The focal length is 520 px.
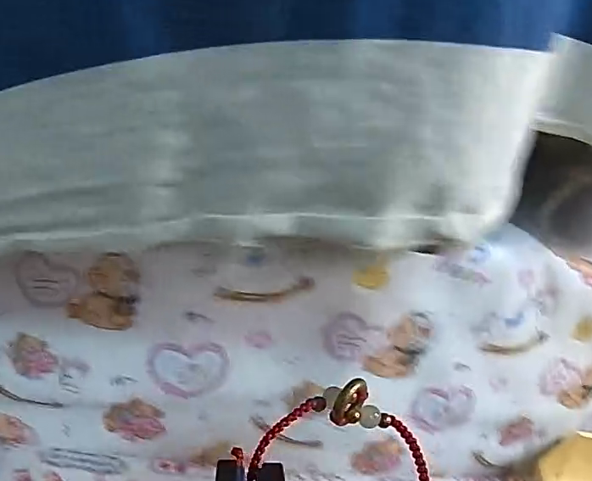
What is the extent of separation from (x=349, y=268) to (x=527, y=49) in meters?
0.12

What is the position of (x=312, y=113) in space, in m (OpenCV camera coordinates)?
(0.004, -0.027, 0.108)

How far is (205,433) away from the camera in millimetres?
243

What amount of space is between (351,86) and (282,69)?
1.5cm

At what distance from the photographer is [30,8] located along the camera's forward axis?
0.10 meters

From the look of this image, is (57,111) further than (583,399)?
No

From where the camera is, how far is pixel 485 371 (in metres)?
0.25

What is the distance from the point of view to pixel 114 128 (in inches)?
4.31

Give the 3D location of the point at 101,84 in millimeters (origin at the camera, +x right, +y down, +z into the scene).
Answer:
(-41, -36, 105)

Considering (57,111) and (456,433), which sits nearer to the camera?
(57,111)

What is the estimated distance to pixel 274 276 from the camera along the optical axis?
0.691ft

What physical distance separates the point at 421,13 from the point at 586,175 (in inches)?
7.16

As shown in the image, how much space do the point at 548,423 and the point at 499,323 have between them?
0.311 feet

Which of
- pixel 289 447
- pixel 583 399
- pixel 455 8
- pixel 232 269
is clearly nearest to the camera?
pixel 455 8

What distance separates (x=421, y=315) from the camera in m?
0.23

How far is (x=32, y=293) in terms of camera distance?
196 millimetres

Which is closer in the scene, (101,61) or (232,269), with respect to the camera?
(101,61)

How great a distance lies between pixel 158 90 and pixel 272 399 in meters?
0.17

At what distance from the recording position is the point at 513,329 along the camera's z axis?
24.3 cm

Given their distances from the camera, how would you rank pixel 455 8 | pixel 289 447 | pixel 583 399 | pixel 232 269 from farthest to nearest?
pixel 583 399, pixel 289 447, pixel 232 269, pixel 455 8

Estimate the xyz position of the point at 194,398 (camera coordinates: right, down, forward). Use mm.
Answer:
(-47, 73, 232)

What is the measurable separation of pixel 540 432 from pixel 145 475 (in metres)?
0.23

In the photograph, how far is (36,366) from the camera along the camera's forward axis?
21.2 centimetres
